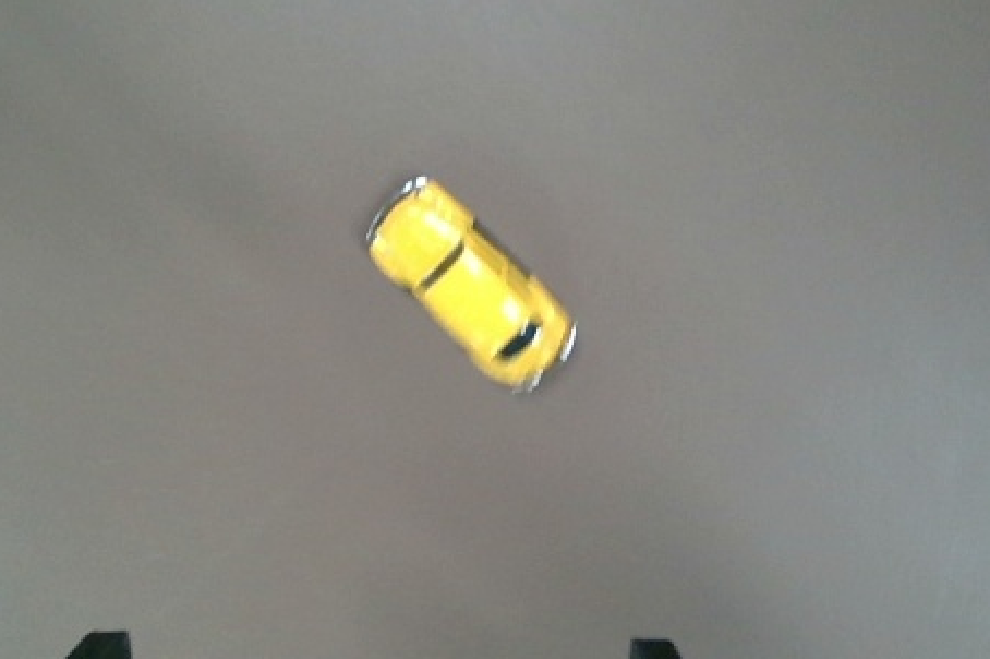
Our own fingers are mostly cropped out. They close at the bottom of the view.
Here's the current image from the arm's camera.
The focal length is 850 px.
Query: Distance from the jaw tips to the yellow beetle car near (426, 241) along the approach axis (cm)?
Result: 23.7 centimeters
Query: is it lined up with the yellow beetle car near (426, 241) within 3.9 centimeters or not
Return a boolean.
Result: false
